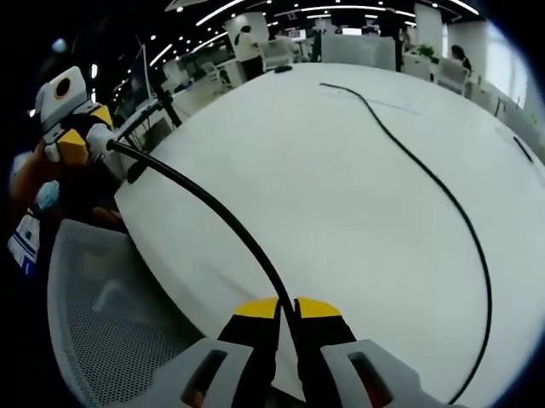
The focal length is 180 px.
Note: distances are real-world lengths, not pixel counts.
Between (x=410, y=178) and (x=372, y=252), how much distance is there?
0.133 metres

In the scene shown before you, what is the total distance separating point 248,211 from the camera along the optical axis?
0.237 m

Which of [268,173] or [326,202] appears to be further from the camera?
[268,173]

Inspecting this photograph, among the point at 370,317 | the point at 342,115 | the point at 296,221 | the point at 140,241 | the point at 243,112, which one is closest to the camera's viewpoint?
the point at 370,317

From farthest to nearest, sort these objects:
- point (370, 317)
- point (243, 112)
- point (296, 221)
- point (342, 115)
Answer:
point (243, 112) → point (342, 115) → point (296, 221) → point (370, 317)

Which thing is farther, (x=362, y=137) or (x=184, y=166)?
(x=184, y=166)

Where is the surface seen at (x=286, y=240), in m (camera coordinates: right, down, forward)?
(0.007, 0.032, 0.201)

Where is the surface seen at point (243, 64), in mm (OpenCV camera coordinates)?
(-714, -2901, 2603)

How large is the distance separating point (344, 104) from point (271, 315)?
1.531 ft

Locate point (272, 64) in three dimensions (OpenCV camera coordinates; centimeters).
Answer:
(-13.9, -246.7, 226.0)

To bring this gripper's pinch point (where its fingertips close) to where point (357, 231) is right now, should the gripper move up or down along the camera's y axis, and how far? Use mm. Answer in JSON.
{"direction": "up", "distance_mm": 40}

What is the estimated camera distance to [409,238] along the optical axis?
0.165 m

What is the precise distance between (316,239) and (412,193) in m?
0.149

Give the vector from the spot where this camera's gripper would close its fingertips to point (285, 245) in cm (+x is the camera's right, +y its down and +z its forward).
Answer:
(0.2, -2.5, 7.2)

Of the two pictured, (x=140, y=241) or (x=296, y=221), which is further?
(x=140, y=241)

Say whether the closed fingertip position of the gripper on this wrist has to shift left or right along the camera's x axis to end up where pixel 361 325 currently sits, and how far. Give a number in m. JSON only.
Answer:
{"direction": "right", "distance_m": 0.071}

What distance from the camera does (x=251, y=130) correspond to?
0.371m

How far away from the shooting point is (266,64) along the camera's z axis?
2283 millimetres

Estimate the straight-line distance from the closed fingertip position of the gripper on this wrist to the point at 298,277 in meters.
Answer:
0.050

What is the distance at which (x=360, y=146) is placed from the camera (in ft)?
0.874

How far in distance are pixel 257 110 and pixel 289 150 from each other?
0.245 metres

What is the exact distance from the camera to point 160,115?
4.534ft

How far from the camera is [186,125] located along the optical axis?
0.538 metres

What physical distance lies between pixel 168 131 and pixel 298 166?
2116mm

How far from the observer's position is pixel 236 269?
0.192 m

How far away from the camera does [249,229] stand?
220 millimetres

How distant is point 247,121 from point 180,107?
193.1cm
